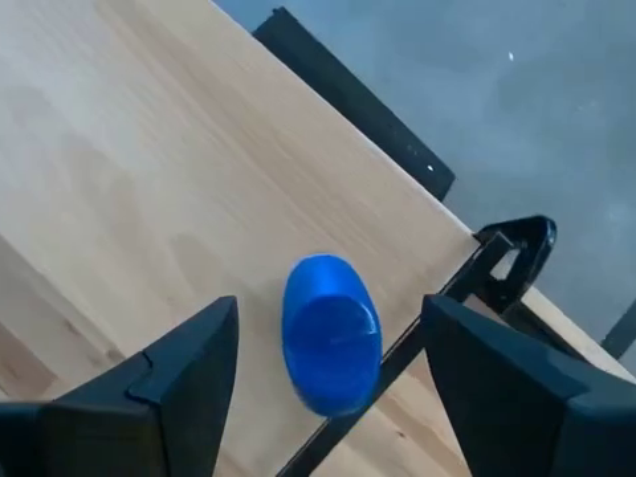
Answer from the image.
* **camera range to the surface at (403,440):** 410 millimetres
* **the surface at (172,228)/the surface at (566,288) farther from lens:** the surface at (566,288)
* **the surface at (343,351) compared to the surface at (355,109), nearer:** the surface at (343,351)
* **the surface at (563,233) distance to camera:** 1343 millimetres
